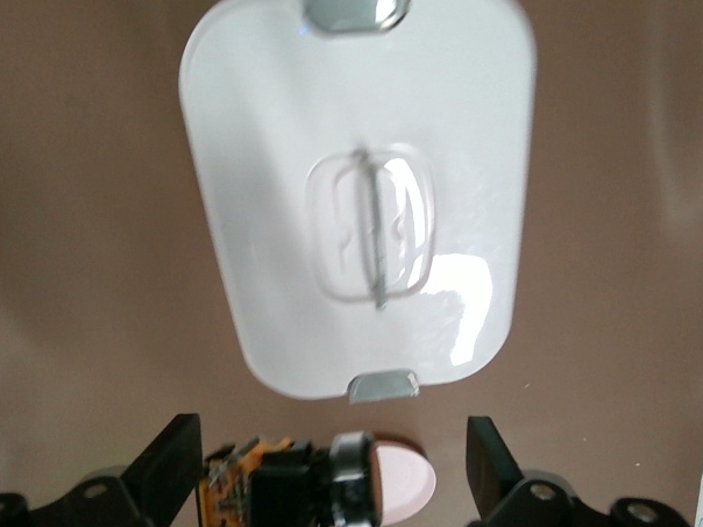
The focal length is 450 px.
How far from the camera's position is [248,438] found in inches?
25.01

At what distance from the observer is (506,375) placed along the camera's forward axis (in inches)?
24.34

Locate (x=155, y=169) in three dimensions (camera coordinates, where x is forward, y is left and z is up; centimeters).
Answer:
(46.4, 20.0, 9.6)

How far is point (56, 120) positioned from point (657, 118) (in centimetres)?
61.2

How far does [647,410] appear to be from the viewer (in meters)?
0.670

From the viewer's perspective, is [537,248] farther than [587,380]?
No

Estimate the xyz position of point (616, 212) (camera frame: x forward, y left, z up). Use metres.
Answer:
(0.519, -0.310, 0.060)

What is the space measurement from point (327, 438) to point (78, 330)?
354 mm

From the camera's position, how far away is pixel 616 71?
0.450m

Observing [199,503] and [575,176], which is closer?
[199,503]

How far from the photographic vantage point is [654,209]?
521 mm

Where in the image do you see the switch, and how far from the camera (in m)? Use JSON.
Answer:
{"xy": [335, 497], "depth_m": 0.193}

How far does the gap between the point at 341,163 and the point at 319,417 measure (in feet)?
1.387

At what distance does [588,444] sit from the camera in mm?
696

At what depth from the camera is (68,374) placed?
568 mm

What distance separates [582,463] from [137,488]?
0.787 metres

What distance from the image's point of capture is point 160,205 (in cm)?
48.1

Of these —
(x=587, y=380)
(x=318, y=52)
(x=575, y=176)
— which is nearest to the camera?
(x=318, y=52)
